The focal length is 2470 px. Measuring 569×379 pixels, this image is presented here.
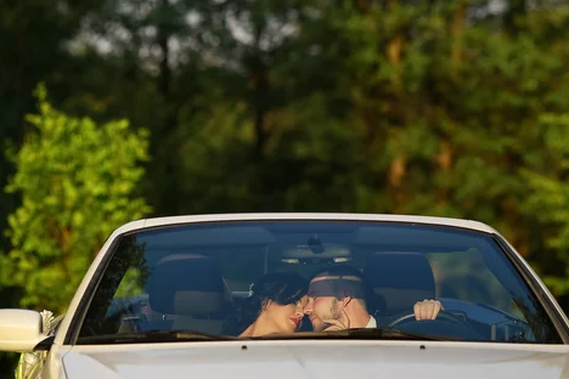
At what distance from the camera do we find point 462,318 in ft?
25.6

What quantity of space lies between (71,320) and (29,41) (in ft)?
173

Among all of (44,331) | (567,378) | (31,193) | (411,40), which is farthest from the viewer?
(411,40)

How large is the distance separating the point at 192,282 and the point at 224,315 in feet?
0.79

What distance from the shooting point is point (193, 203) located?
63.5 meters

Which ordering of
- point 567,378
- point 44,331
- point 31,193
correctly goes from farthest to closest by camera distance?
point 31,193, point 44,331, point 567,378

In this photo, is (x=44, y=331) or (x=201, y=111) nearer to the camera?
(x=44, y=331)

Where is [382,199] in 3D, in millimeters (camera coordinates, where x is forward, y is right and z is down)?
(62602, 2480, 262)

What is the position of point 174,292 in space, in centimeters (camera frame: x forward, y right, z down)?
(761, -34, 32)

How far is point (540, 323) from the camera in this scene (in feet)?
24.0

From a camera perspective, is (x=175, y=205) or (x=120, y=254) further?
(x=175, y=205)

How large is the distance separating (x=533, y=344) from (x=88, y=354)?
129 centimetres

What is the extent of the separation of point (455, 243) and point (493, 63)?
50.4m

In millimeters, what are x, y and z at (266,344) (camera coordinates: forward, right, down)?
(6640, -47, 416)

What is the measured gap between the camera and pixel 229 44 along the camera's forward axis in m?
65.2

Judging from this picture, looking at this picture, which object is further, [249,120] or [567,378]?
[249,120]

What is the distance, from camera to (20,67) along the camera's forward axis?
5949cm

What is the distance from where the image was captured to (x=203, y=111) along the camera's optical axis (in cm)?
6828

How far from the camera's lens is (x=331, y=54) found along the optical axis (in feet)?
205

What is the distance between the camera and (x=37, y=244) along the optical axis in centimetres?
2630

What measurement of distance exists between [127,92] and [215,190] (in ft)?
11.7

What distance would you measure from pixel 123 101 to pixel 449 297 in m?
55.7

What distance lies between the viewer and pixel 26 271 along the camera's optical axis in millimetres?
26377
